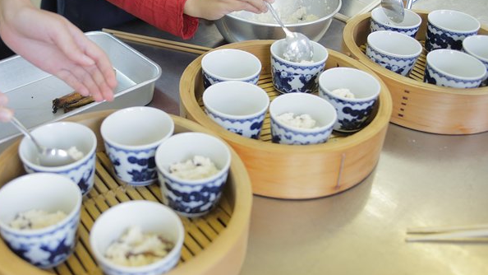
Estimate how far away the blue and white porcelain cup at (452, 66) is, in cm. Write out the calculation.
Endpoints: (425, 65), (487, 73)
Real span ≈ 13.2 cm
Span in the image = √((487 − 425)² + (73 − 65)²) = 63 px
Focal length ≈ 540 px
Depth = focal length × real span / span in the image = 540 × 13.2 / 63 = 113.1 cm
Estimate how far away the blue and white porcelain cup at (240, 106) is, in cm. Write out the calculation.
Endpoints: (202, 94), (266, 116)
Real span ≈ 12.6 cm
Span in the image = √((266 − 202)² + (116 − 94)²) = 68 px
Depth = focal length × real span / span in the image = 540 × 12.6 / 68 = 100.1 cm
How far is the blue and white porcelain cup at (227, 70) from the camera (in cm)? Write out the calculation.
Endpoints: (201, 68), (261, 64)
Real span ≈ 12.7 cm
Span in the image = √((261 − 201)² + (68 − 64)²) = 60 px
Depth = focal length × real span / span in the image = 540 × 12.7 / 60 = 114.3 cm
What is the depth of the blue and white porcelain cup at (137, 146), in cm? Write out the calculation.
Endpoints: (137, 106), (137, 186)
Real span ≈ 13.3 cm
Span in the image = 186 − 106 = 80 px
Depth = focal length × real span / span in the image = 540 × 13.3 / 80 = 89.8 cm
